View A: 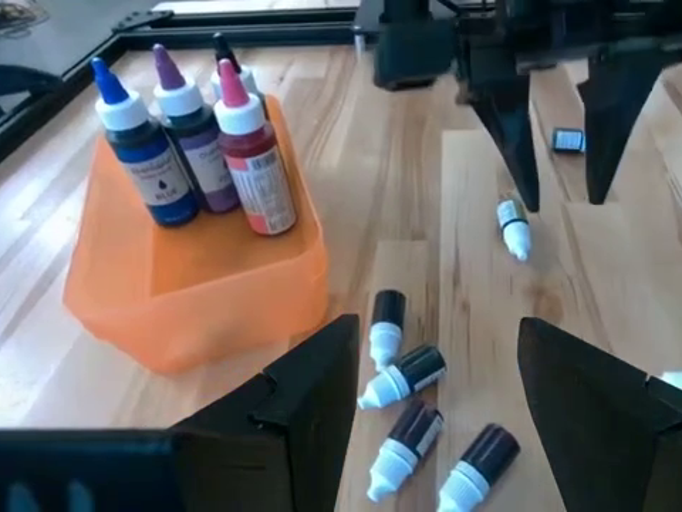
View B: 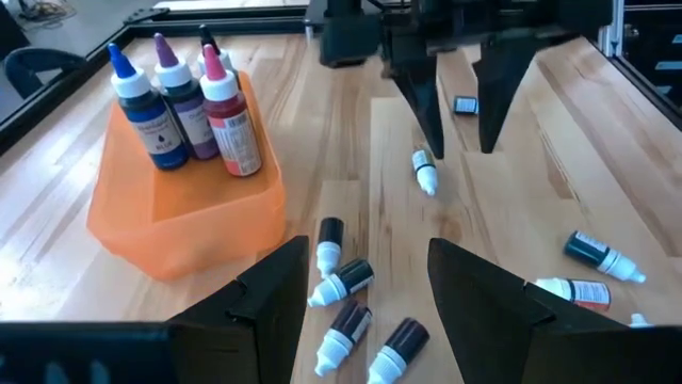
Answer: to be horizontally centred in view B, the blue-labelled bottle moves right.
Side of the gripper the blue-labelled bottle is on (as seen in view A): left
